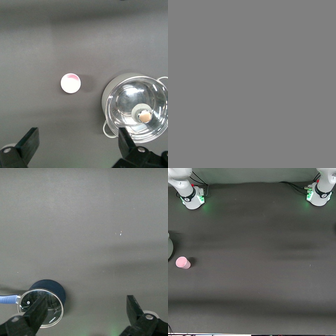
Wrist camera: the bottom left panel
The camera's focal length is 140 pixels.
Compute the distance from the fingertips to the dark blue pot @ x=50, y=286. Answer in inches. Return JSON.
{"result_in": 16}
